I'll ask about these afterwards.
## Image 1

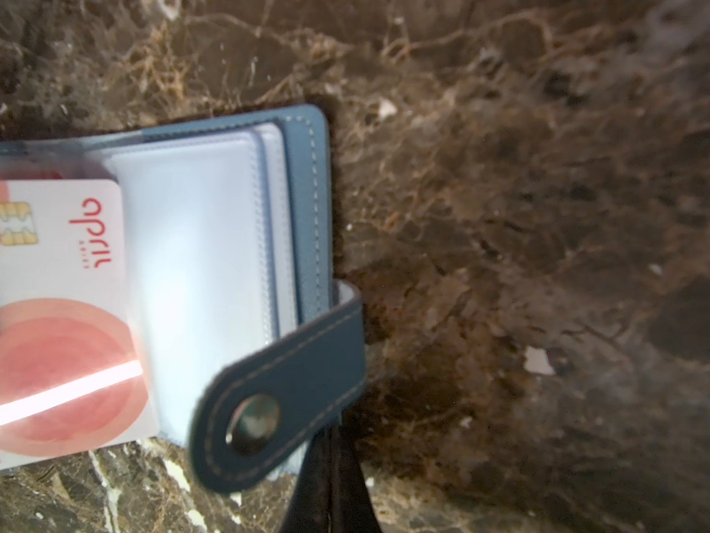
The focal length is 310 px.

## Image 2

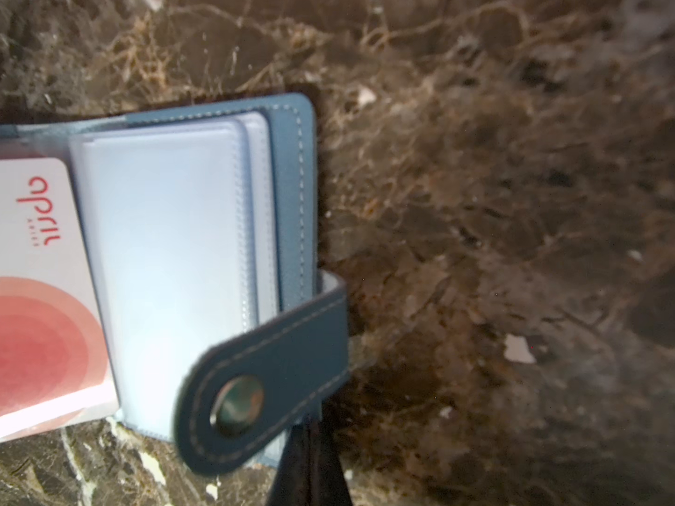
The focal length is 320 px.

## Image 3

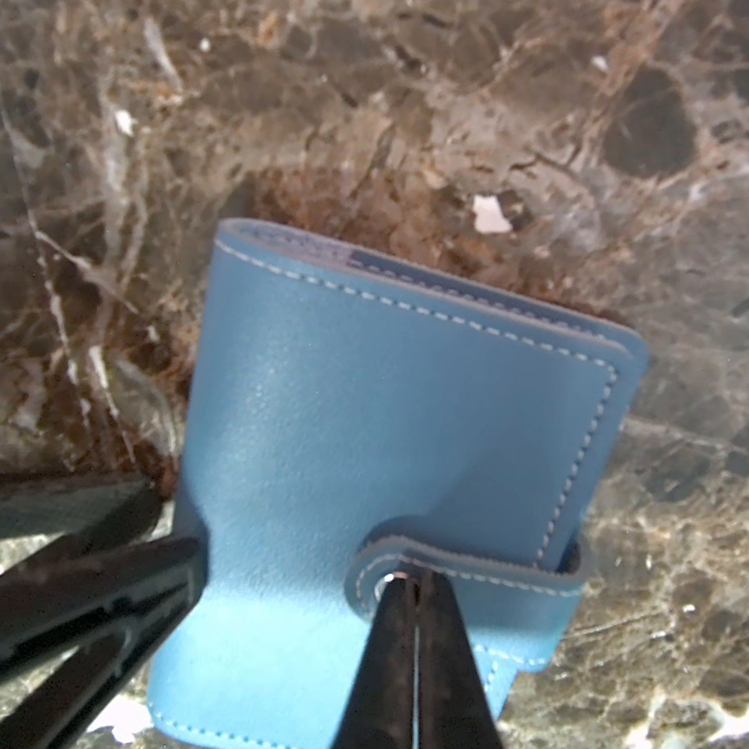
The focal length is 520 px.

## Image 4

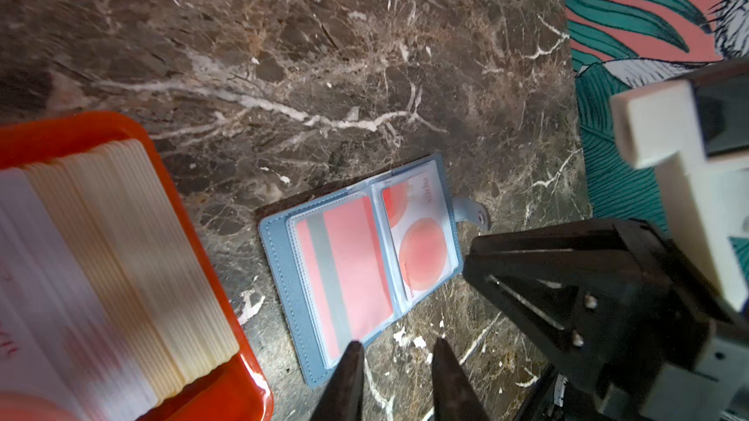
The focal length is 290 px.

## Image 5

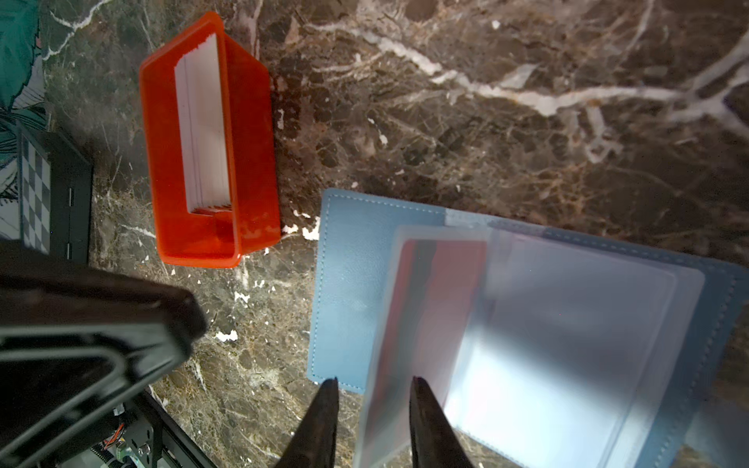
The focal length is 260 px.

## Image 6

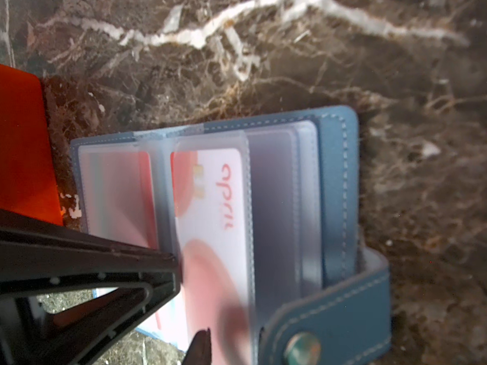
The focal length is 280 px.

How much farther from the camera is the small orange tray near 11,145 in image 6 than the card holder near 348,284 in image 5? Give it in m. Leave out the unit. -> 0.036
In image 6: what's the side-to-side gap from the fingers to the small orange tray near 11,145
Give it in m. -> left 0.134
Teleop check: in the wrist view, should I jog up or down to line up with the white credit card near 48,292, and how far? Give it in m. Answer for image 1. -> up 0.040
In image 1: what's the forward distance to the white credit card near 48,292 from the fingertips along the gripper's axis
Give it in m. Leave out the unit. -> 0.019
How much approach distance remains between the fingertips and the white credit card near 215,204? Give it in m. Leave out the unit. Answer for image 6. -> 0.021
